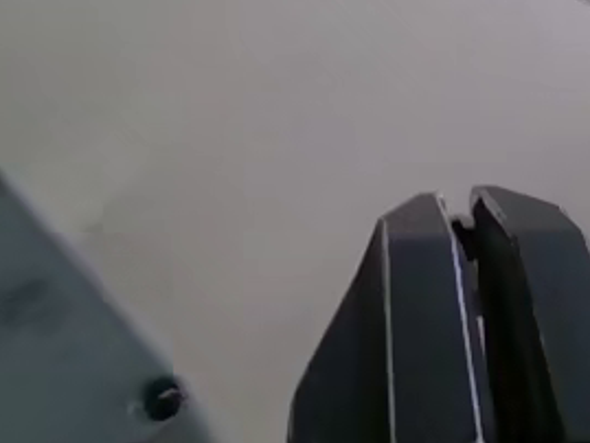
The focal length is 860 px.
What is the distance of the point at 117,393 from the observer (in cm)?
13.8

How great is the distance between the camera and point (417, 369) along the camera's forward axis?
65 mm

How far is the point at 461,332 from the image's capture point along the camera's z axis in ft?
0.220

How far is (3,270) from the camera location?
158 mm

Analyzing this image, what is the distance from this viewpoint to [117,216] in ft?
0.769

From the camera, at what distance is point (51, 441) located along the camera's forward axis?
13.5 cm
